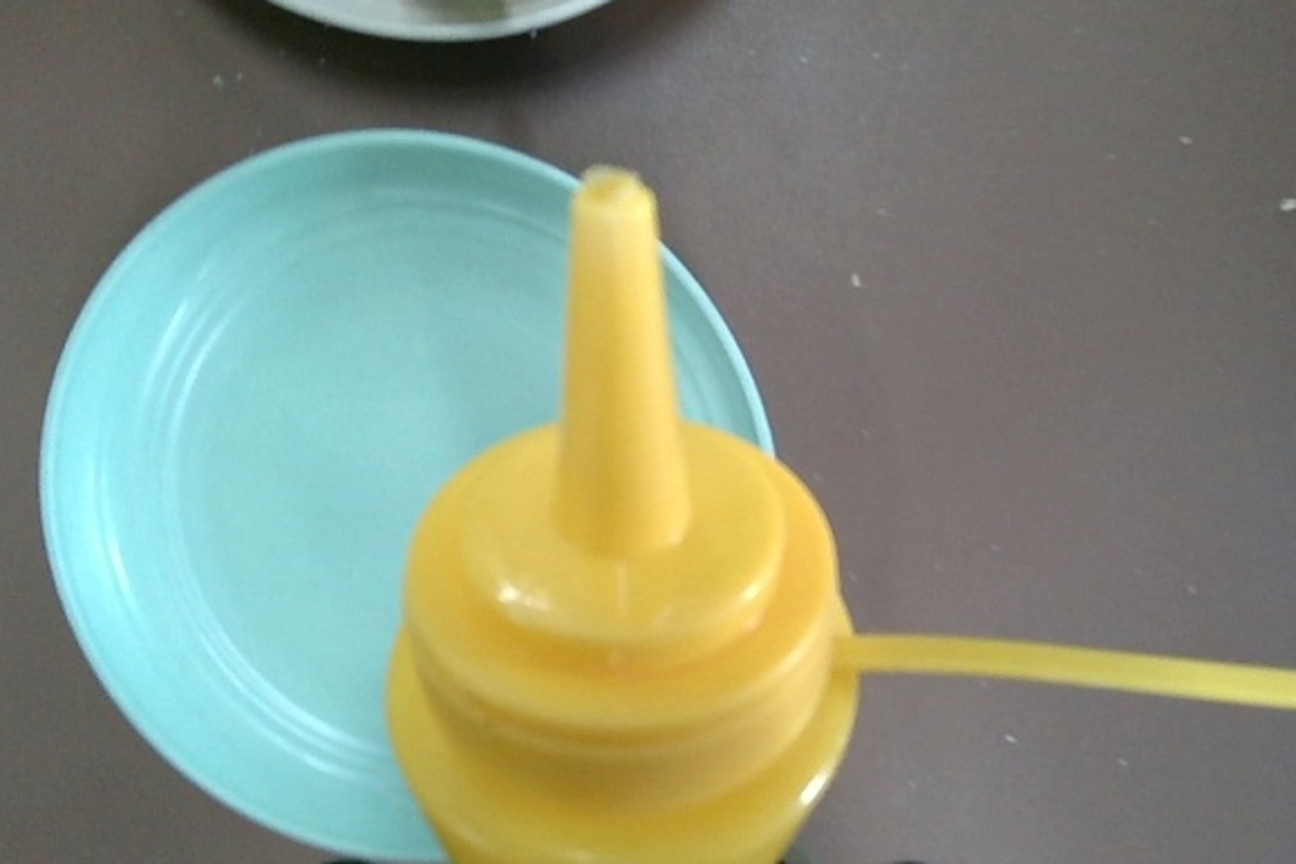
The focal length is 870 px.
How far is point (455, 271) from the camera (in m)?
0.238
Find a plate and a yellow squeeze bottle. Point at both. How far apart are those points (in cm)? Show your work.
Plate: at (330, 325), depth ≈ 24.3 cm
Yellow squeeze bottle: at (623, 695), depth ≈ 9.6 cm
Difference in the image plane ≈ 11.9 cm
Depth difference = 24.3 - 9.6 = 14.7 cm
Straight-line distance = √(difference in the image plane² + depth difference²) = √(11.9² + 14.7²) = 18.9 cm
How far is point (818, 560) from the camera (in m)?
0.240
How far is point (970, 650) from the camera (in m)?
0.266
